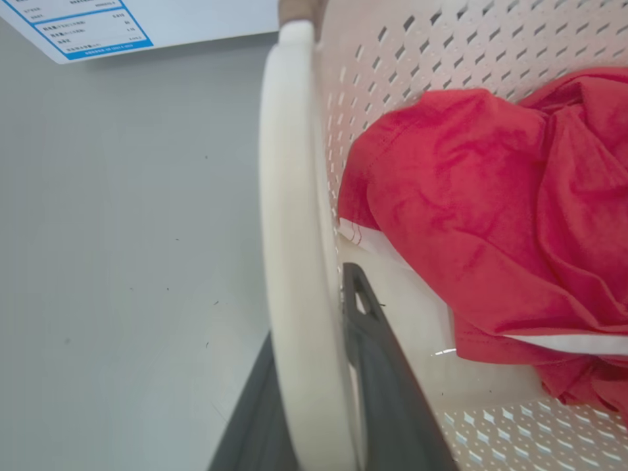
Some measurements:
From where the picture was taken, the surface at <498, 255> is about 7.3 in away.
Measured from the camera, the surface at <470, 212> is 7.8 in away.
Between the surface at <430, 205> and the surface at <470, 212>, the distance is 1.1 in.
The picture puts the surface at <438, 153> at a depth of 7.9 in.
In this image, the depth of the surface at <485, 197> is roughly 7.8 in.
